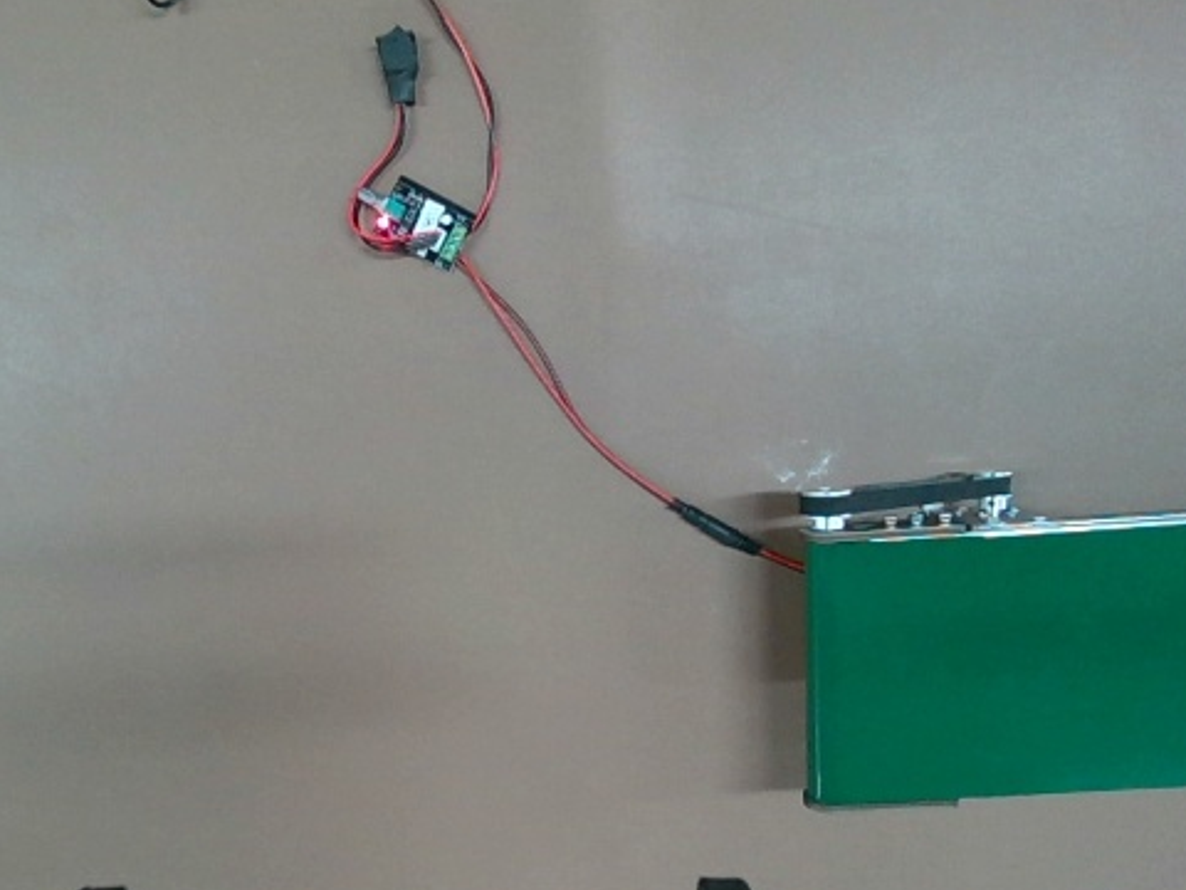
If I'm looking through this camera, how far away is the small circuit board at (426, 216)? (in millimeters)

around 538 mm

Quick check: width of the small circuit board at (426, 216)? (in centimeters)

around 3.3 cm

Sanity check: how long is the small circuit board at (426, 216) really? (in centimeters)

around 5.0 cm

